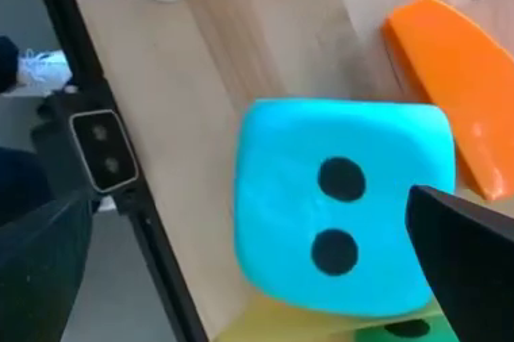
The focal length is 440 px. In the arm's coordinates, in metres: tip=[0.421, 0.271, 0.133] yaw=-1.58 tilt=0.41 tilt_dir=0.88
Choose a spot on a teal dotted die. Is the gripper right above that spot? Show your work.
Teal dotted die: pixel (336, 154)
Where the gripper would land: (297, 175)
Gap right in the picture ≈ 0.013 m
Gap up in the picture ≈ 0.008 m
Picture right, in the arm's axes = (cos(yaw), sin(yaw)) = (cos(-1.58), sin(-1.58)) = (-0.009, -1.000)
Picture up, in the arm's axes = (-sin(yaw), cos(yaw)) = (1.000, -0.009)
Move = gap right × picture right + gap up × picture up = 0.013 × (-0.009, -1.000) + 0.008 × (1.000, -0.009) = (0.008, -0.013) m
Goal = tip + move = (0.421, 0.271) + (0.008, -0.013) = (0.429, 0.258) m
Distance to move = √(0.008² + (-0.013)²) = 0.015 m
Lined up (within 0.02 m)? 0.015 < 0.02, so yes
